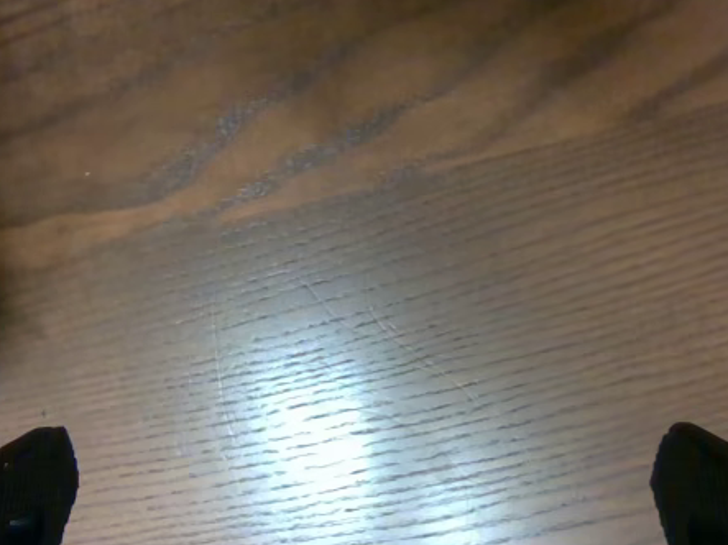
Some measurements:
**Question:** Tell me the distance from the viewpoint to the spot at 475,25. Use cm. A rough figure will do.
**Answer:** Approx. 17 centimeters.

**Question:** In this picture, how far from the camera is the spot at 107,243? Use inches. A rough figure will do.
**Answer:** Approx. 8 inches.

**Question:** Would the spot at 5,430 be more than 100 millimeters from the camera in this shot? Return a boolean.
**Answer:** True

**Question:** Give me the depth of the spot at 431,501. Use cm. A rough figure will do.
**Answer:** Approx. 21 centimeters.

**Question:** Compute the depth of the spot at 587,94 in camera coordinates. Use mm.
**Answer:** Approx. 168 millimeters.

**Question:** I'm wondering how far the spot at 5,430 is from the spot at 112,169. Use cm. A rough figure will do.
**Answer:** Approx. 12 centimeters.

